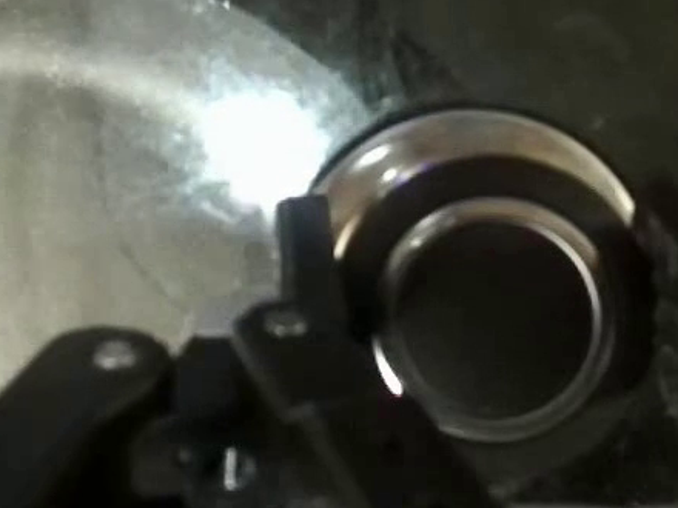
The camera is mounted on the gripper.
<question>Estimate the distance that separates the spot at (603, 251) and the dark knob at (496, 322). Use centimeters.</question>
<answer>1.8 centimeters</answer>
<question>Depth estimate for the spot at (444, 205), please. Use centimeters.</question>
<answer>15.8 centimeters</answer>
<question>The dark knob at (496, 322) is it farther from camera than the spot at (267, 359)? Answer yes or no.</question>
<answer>yes</answer>
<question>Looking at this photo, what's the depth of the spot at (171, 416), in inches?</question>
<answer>4.6 inches</answer>
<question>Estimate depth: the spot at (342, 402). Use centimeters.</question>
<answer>10.5 centimeters</answer>
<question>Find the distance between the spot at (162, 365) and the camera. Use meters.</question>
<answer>0.118 meters</answer>
